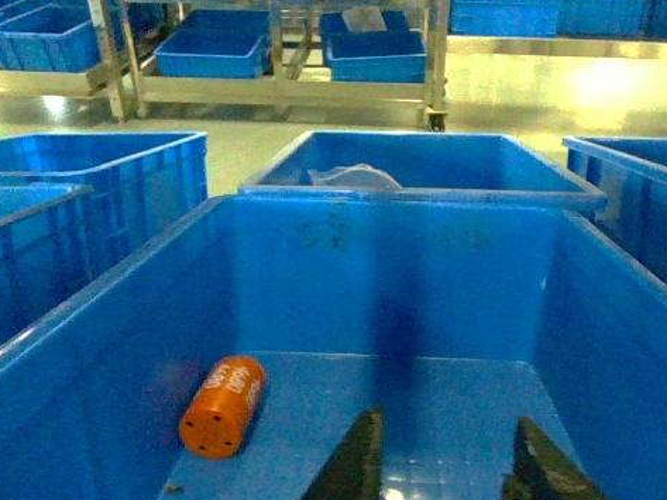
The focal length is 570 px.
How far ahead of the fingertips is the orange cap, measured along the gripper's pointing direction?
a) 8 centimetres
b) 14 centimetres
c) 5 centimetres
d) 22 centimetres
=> d
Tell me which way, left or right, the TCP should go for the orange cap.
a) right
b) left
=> b
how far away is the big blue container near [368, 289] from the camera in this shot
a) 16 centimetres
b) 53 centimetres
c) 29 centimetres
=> b
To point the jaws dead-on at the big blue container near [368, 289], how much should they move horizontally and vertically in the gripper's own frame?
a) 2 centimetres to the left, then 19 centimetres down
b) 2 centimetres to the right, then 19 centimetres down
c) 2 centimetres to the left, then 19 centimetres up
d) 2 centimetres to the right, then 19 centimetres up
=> a
